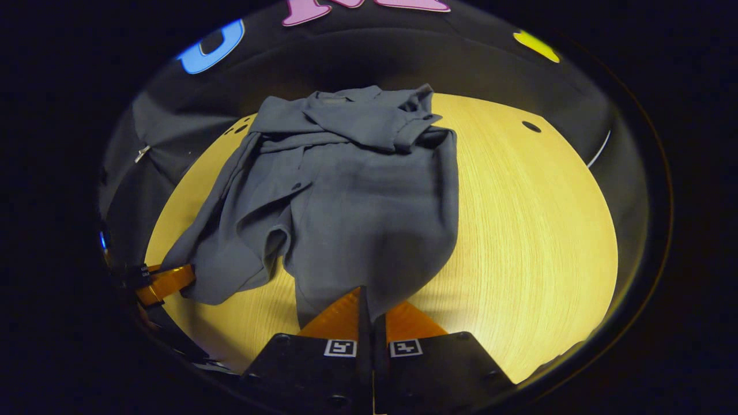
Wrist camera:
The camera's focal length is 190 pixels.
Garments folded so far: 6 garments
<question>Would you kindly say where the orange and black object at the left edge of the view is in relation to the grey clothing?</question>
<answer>It is next to the lower left part of the grey clothing, touching or nearly touching it.</answer>
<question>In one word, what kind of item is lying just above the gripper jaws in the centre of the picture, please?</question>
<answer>Shirt</answer>
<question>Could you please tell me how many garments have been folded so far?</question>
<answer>6 garments</answer>
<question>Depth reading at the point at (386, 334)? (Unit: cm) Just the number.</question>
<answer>7.6</answer>
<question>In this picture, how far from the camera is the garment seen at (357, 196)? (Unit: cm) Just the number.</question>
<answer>20.0</answer>
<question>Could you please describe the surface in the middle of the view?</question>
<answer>It is a light, yellowish tabletop with a wood-grain look.</answer>
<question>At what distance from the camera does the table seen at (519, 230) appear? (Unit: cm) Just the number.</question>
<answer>16.3</answer>
